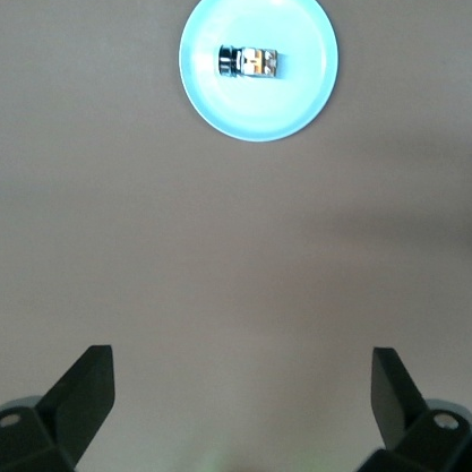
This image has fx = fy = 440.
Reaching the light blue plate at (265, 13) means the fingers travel 0in to the right, 10in up and 14in forward.
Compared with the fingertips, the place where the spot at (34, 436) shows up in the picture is lower.
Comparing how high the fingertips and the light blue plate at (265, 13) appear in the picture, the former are lower.
